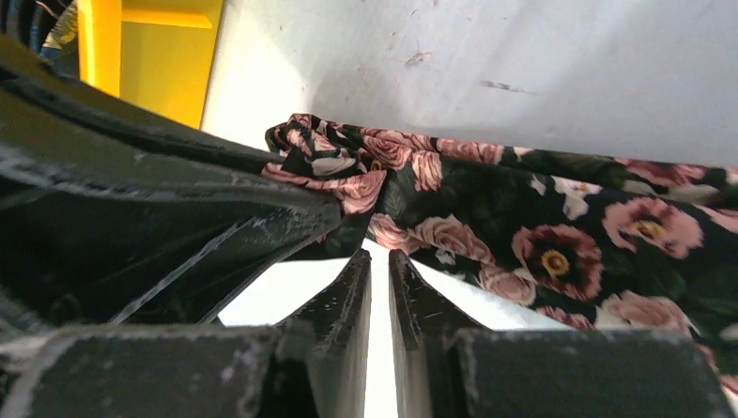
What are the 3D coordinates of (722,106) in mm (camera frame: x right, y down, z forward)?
(76, -22, 84)

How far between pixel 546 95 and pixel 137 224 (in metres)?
0.11

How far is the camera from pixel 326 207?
0.430 feet

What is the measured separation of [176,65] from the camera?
0.651 ft

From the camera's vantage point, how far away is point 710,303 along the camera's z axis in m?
0.08

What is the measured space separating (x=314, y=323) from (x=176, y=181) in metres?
0.04

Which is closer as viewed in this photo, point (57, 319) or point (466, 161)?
point (57, 319)

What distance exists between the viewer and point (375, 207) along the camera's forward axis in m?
0.15

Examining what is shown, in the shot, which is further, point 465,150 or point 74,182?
point 465,150

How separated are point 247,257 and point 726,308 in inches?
4.72

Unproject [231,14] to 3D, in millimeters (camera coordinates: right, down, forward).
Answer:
(-66, -94, 196)

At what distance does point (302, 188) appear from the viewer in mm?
126

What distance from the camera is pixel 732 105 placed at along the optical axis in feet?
0.27

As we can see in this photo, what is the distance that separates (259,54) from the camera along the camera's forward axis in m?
0.19

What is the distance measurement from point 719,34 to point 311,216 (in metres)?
0.11

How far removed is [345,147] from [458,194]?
49mm

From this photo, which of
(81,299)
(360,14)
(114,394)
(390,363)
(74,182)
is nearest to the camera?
(114,394)

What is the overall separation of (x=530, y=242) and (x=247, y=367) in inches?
3.56

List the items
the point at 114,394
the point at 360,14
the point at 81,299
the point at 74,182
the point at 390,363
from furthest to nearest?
the point at 390,363 > the point at 360,14 > the point at 81,299 > the point at 74,182 > the point at 114,394

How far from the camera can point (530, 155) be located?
0.356ft

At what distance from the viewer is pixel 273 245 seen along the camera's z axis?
0.421 ft

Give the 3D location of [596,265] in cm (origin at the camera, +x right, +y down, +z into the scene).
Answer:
(5.7, 1.4, 9.8)
